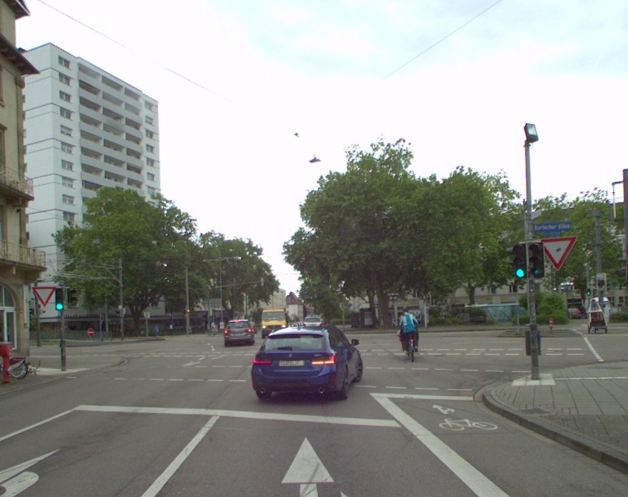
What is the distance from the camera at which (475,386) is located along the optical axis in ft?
37.9

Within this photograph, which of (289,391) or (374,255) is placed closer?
(289,391)

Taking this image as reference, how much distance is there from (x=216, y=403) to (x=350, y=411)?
274 cm

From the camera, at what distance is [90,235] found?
75661 mm

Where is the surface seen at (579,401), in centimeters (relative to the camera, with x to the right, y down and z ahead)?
(413, 237, 819)

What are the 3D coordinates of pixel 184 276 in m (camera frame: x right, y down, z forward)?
(-17.89, 3.90, 71.52)

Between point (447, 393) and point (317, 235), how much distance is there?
48.9m

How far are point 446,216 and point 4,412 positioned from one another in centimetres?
5147

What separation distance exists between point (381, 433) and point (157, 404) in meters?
5.18

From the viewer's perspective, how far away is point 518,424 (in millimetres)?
7305

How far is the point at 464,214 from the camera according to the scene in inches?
2207

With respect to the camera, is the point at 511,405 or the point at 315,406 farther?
the point at 315,406

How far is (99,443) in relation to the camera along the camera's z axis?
671 cm

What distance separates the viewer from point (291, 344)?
1135 centimetres

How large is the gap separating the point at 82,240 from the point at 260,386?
235ft

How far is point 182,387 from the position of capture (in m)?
12.6

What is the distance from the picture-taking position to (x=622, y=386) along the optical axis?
10041mm

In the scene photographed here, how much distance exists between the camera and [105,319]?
7525cm

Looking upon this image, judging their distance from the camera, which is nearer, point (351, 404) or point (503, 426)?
point (503, 426)

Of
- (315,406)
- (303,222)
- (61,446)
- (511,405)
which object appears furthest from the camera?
(303,222)

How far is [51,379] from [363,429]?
12743 millimetres

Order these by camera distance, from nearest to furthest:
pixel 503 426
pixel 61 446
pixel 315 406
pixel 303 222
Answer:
pixel 61 446
pixel 503 426
pixel 315 406
pixel 303 222

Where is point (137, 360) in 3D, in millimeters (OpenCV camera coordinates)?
(-8348, 5189, 24103)
